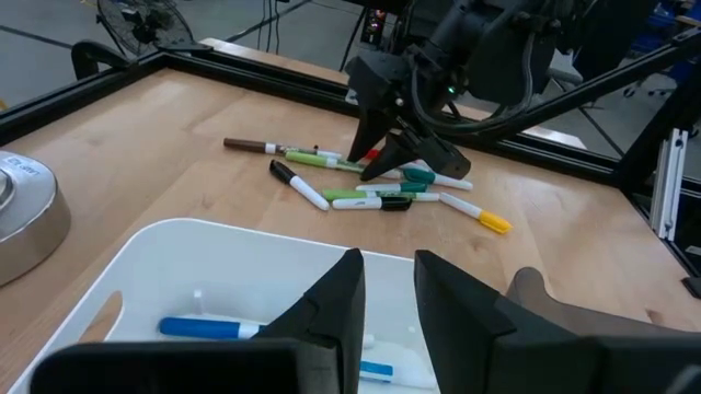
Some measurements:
[request] Measured from the gripper's fingertips, which is closer: the green marker at (332, 195) or the white tray at (186, 256)?
[reply] The white tray.
[request] Lateral alignment with the brown marker at (246, 146): which direction should the gripper move?
[reply] Left.
[request] Take the white tray at (186, 256) as the reference point: in the frame, is the brown marker at (246, 146) up or down from it?
[reply] Up.
[request] If someone dragged the brown marker at (246, 146) to the white tray at (186, 256), would that drag bring the object closer to the camera or farther from it?
[reply] Closer.
